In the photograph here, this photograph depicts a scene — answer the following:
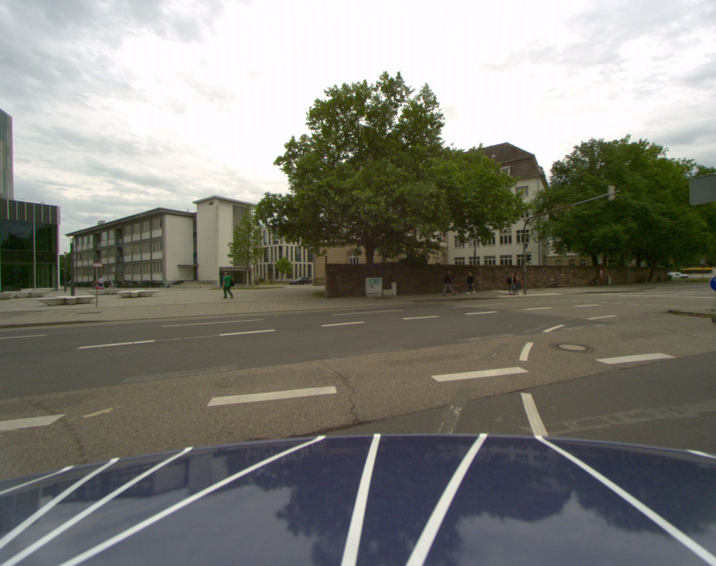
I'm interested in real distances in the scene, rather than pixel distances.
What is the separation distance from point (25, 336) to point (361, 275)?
15.9 metres

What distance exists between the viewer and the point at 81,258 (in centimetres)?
6934

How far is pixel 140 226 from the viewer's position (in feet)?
168

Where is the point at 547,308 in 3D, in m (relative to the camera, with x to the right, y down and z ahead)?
(7.88, 1.06, 12.54)

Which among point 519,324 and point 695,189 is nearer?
point 519,324

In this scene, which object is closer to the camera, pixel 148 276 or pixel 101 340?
pixel 101 340

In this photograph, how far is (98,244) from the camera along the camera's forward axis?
209 feet

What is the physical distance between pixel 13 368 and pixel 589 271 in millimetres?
41994

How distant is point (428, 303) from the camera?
17.3 metres

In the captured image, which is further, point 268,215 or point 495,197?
point 268,215

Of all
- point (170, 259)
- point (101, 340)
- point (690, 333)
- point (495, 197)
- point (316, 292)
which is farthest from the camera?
point (170, 259)

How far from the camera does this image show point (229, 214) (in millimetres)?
47339

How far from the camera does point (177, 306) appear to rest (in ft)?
59.8

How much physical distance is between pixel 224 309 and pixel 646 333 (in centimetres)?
1718

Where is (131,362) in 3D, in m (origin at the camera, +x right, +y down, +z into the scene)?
(-4.46, 1.58, 6.57)

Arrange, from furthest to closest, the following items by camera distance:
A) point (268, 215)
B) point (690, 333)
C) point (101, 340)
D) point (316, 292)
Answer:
1. point (316, 292)
2. point (268, 215)
3. point (101, 340)
4. point (690, 333)

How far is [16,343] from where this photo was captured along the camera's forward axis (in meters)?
9.47

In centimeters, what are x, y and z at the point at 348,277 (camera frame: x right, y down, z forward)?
(-54, -37, 2186)

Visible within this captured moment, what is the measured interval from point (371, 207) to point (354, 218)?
185 cm

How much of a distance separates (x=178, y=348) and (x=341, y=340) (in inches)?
155

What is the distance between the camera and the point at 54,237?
38.9m

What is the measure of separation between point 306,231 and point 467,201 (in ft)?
45.0

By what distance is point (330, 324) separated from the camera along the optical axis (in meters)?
11.2
